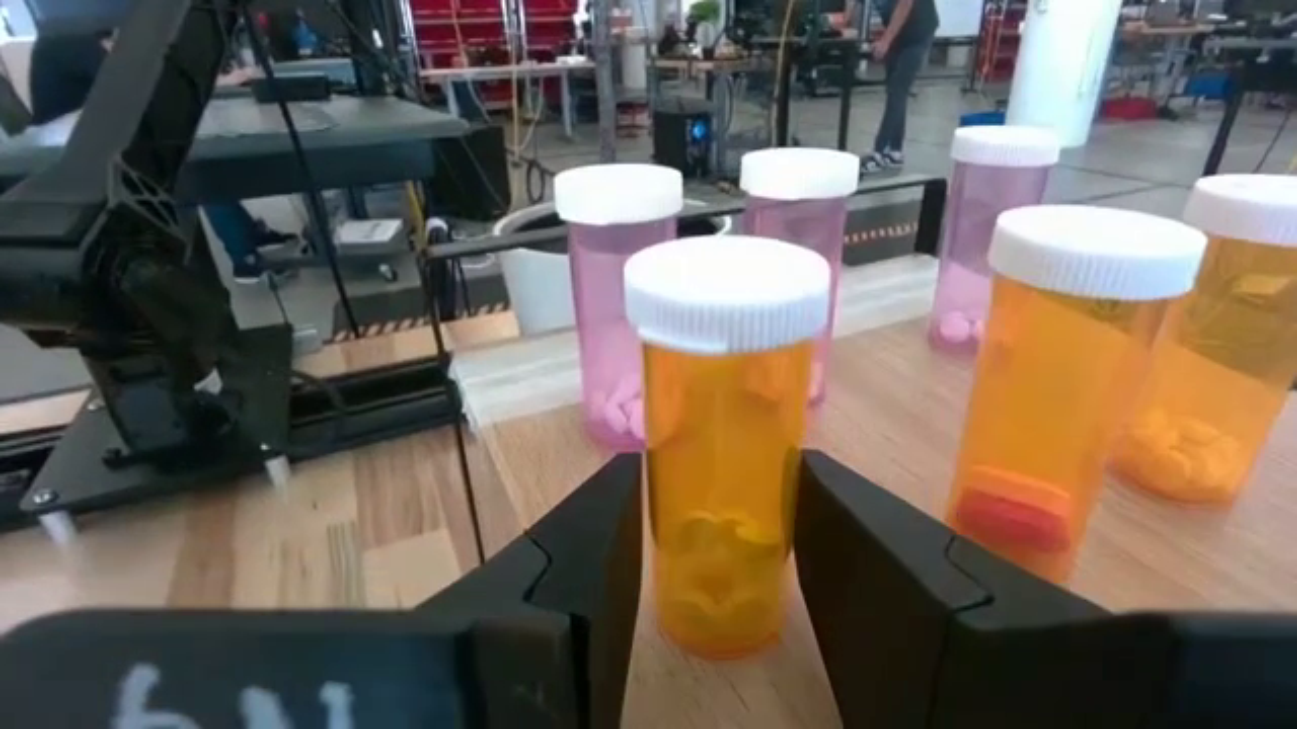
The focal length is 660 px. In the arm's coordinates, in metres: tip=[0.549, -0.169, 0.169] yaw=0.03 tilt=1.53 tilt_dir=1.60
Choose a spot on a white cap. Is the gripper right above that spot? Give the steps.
White cap: pixel (726, 298)
Going straight down, the gripper lands at: (719, 478)
Error right in the picture ≈ 0.000 m
Error up in the picture ≈ -0.015 m (as if seen from straight overhead; perspective puts the point's pixel above the landing spot)
Picture right, in the arm's axes = (cos(yaw), sin(yaw)) = (cos(0.03), sin(0.03)) = (1.000, 0.030)
Picture up, in the arm's axes = (-sin(yaw), cos(yaw)) = (-0.030, 1.000)
Move = error right × picture right + error up × picture up = 0.000 × (1.000, 0.030) + (-0.015) × (-0.030, 1.000) = (0.000, -0.015) m
New position = tip + move = (0.549, -0.169) + (0.000, -0.015) = (0.549, -0.184) m
Length of the move = √(0.000² + (-0.015)²) = 0.015 m
Lined up (within 0.02 m)? 0.015 < 0.02, so yes
